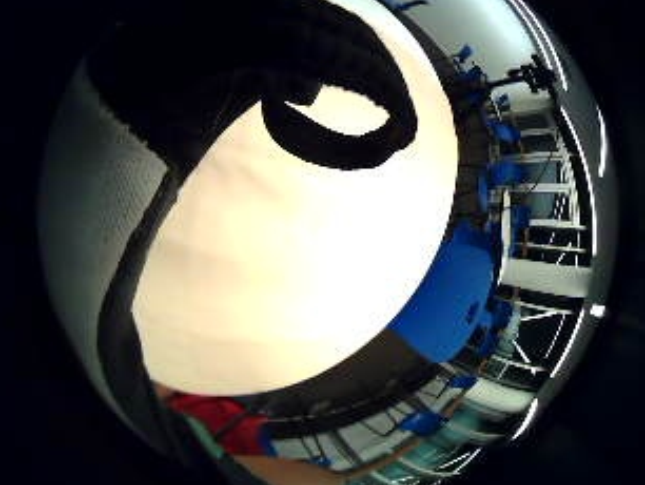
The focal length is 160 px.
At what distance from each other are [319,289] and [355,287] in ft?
0.181

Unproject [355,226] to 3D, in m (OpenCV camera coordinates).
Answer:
(0.043, -0.021, 0.205)

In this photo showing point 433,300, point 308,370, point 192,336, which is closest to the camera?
point 192,336

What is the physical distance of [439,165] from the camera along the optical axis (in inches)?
10.38

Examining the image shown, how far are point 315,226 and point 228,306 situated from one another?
138 millimetres

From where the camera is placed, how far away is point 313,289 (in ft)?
0.644

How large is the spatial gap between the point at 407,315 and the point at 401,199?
52.1cm

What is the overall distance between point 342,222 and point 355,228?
0.069 ft

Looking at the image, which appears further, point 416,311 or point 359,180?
point 416,311

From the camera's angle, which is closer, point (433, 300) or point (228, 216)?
point (228, 216)

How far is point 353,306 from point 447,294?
509 millimetres

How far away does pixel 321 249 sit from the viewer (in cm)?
19.2

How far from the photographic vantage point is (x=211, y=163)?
129mm

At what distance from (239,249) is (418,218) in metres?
0.283

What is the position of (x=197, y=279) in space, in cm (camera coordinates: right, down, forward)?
(-13.5, 4.1, 14.1)

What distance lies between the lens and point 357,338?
9.69 inches

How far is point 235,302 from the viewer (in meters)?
0.161

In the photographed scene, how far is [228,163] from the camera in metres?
0.135

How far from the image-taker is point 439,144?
0.256 m

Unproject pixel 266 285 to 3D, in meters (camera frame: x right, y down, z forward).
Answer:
(-0.063, 0.050, 0.173)

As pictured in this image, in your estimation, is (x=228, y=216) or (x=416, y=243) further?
(x=416, y=243)

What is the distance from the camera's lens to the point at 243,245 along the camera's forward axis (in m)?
0.156

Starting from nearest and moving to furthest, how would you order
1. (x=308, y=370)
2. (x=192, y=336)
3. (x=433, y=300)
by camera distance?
(x=192, y=336)
(x=308, y=370)
(x=433, y=300)
